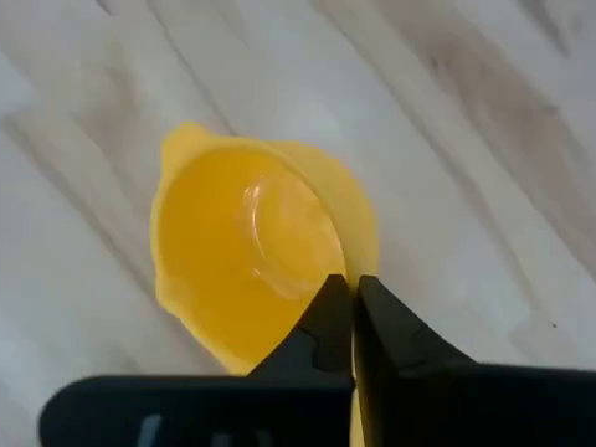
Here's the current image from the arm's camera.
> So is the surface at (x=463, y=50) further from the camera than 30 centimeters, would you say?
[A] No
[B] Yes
[A]
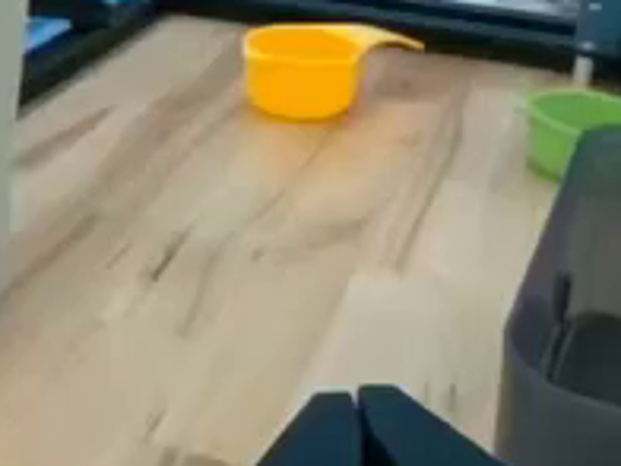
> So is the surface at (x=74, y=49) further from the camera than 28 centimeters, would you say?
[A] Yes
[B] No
[A]
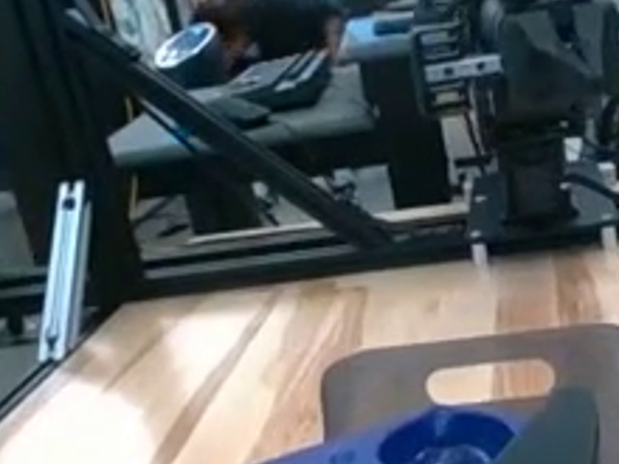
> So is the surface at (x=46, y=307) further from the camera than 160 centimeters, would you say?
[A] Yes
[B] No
[B]
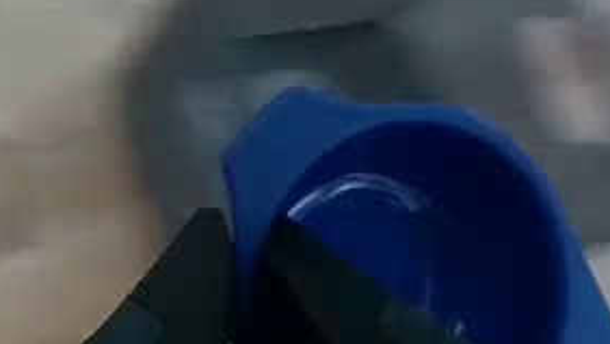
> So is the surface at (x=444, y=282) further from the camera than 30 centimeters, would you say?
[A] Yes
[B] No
[B]
